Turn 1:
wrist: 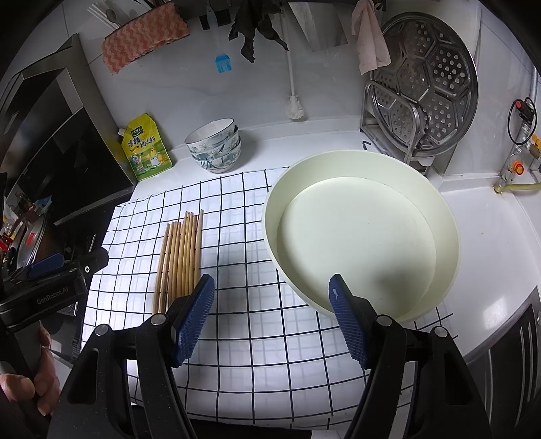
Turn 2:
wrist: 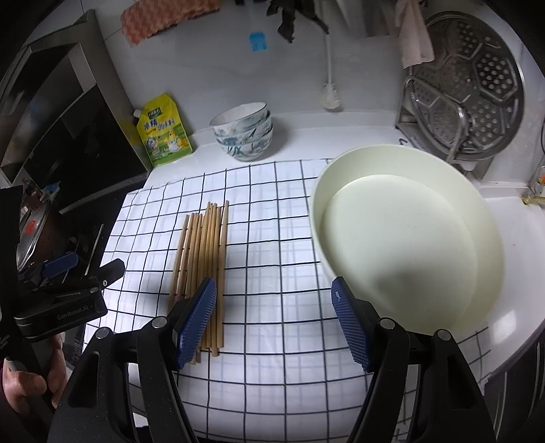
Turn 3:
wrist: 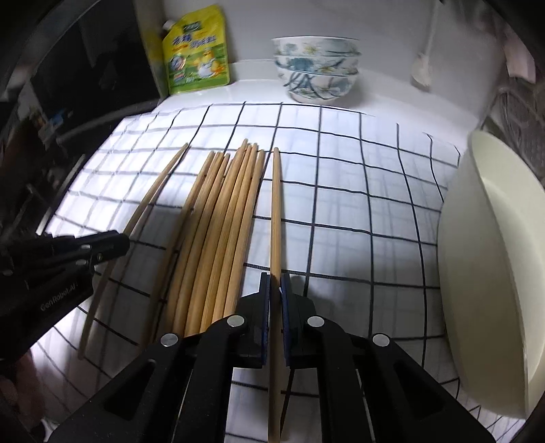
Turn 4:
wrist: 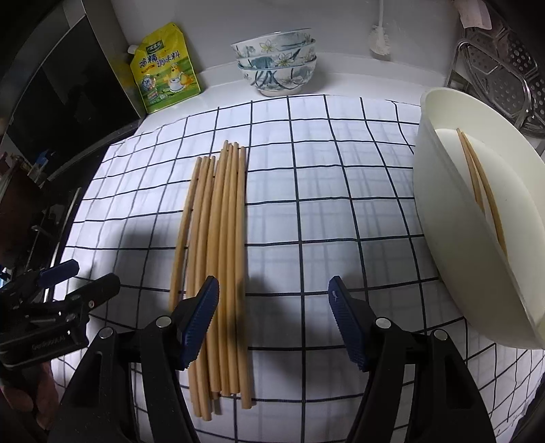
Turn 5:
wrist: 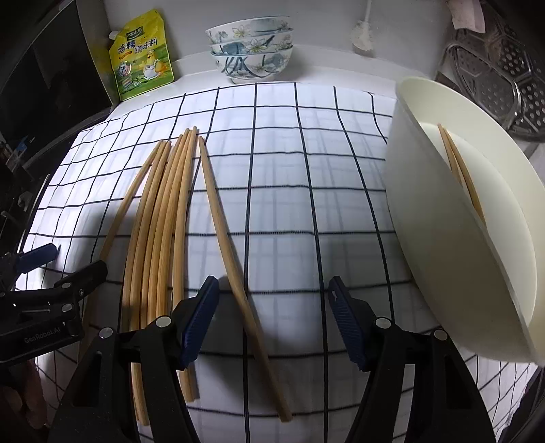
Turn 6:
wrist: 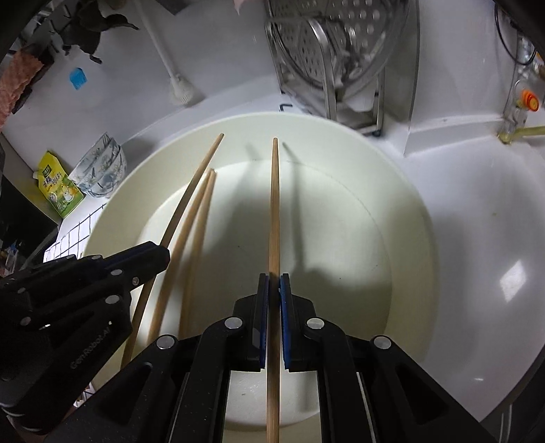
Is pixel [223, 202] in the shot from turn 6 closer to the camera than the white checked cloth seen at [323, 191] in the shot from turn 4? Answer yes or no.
No
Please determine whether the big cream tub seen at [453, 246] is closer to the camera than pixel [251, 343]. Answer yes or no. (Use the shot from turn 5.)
Yes
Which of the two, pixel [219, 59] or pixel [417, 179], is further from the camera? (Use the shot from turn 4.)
Pixel [219, 59]
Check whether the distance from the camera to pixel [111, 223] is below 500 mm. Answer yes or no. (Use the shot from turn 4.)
Yes
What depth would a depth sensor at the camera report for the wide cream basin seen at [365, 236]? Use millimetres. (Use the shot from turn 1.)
287 mm
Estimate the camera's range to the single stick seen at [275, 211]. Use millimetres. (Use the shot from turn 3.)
155 mm
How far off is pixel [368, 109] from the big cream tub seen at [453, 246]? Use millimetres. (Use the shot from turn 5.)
204 mm
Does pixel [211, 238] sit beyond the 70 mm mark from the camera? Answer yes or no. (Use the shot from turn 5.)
Yes
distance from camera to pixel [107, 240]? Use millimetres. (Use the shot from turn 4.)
185 mm
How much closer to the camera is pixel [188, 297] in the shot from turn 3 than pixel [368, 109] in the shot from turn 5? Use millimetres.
73 mm
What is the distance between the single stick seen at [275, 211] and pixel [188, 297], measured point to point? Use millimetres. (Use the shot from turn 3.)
87 mm
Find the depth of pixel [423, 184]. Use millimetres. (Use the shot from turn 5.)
81 mm
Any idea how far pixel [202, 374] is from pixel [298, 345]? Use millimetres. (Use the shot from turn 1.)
140 mm
